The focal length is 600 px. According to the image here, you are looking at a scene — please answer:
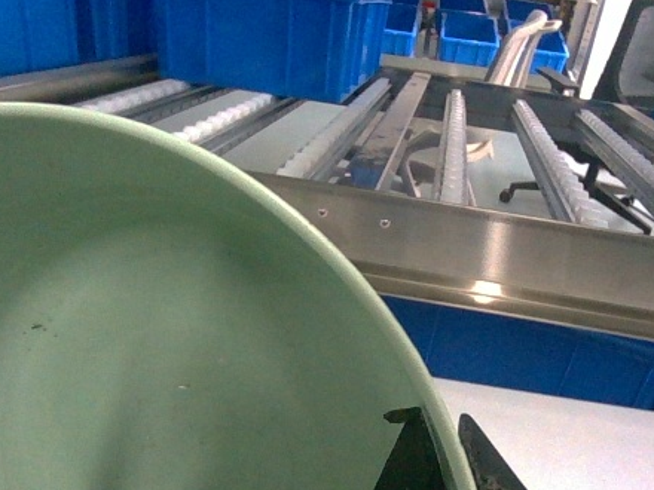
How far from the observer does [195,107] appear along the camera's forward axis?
1016 mm

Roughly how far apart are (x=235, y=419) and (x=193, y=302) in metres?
0.02

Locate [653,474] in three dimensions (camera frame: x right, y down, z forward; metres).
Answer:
(0.297, 0.209, 0.501)

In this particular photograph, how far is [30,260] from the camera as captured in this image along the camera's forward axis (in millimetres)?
112

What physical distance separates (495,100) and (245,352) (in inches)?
52.34

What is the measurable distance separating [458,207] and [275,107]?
55.8 cm

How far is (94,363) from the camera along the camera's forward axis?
120mm

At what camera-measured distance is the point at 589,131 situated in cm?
117.6

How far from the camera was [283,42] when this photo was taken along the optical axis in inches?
38.80

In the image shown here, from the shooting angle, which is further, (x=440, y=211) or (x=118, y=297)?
(x=440, y=211)

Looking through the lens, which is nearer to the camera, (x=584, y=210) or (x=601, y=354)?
(x=584, y=210)

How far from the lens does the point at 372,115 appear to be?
1.08 m

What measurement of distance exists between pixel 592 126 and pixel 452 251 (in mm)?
793

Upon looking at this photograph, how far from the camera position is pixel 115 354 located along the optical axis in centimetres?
11.9

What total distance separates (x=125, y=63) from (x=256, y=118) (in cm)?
26.5

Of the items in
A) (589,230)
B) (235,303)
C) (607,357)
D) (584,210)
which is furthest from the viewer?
(607,357)

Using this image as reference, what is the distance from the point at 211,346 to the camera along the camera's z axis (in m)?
0.11

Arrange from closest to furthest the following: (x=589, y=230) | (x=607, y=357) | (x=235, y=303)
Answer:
(x=235, y=303) → (x=589, y=230) → (x=607, y=357)

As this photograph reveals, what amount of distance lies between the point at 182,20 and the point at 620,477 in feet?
2.97

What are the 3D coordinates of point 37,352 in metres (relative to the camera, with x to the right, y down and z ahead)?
(-0.056, 0.021, 0.120)

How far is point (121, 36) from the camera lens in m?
1.07

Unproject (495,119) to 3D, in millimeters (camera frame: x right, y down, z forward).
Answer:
(377, -280, 1326)

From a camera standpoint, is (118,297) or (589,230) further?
(589,230)
